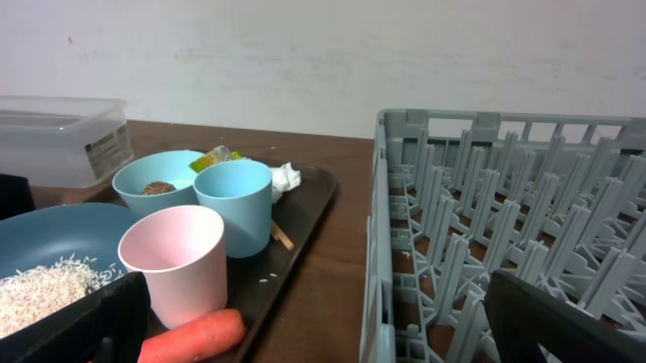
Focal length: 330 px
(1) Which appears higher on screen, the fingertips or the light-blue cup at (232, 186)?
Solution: The light-blue cup at (232, 186)
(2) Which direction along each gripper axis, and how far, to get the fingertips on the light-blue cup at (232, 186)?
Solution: Left: 9.6 centimetres, down: 8.3 centimetres and forward: 24.9 centimetres
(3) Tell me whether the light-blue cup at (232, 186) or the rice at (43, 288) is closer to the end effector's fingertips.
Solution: The light-blue cup
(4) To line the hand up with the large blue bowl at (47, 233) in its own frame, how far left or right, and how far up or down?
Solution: Left: 29.5 centimetres and down: 12.7 centimetres
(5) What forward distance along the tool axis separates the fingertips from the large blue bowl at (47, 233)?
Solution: Approximately 22.0 centimetres
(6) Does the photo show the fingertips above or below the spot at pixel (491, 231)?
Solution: Below
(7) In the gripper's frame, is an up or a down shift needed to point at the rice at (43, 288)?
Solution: Down
